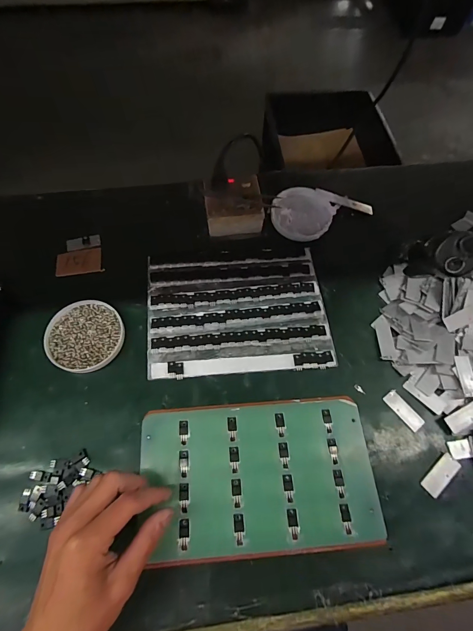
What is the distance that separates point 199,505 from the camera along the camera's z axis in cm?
32.8

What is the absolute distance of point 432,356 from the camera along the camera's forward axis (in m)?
0.403

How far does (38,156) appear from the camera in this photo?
149.8 centimetres

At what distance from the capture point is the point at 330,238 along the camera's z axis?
1.663 ft

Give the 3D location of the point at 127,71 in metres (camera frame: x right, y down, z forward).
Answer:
(-0.677, -1.509, 1.952)

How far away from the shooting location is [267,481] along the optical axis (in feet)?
1.111

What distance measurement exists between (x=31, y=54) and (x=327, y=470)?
6.872 ft

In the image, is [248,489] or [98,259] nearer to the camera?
[248,489]

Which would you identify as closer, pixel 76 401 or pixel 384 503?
pixel 384 503

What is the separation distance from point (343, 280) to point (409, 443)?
0.767ft

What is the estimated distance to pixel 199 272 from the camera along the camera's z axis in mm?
470

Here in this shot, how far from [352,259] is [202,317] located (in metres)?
0.254

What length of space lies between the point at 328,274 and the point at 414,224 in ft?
0.792

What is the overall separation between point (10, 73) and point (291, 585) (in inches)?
79.88

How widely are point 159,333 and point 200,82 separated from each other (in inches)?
84.19

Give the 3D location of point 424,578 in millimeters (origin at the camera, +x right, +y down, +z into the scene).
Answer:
(193, 269, 324)

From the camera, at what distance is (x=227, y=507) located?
32.9cm

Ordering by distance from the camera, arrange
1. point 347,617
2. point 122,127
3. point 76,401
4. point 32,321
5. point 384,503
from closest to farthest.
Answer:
point 347,617
point 384,503
point 76,401
point 32,321
point 122,127

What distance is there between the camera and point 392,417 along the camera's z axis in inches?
15.47

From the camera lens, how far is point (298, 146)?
4.341 feet

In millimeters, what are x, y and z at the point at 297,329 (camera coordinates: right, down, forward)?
(84, 19, 433)

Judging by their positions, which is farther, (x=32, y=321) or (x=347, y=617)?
(x=32, y=321)

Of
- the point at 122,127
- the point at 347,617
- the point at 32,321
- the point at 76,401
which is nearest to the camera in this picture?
the point at 347,617
